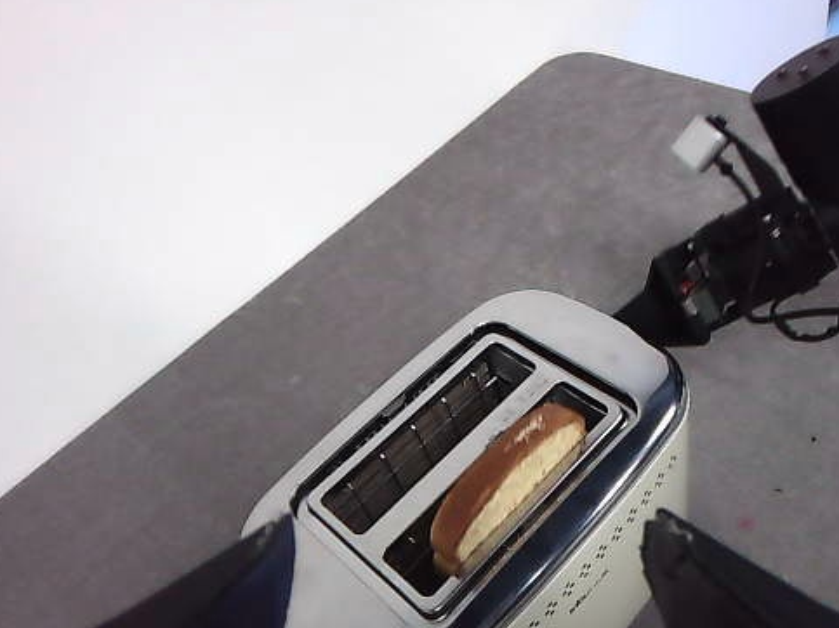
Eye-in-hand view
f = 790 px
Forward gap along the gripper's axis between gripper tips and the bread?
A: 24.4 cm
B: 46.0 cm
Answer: A
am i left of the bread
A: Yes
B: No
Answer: A
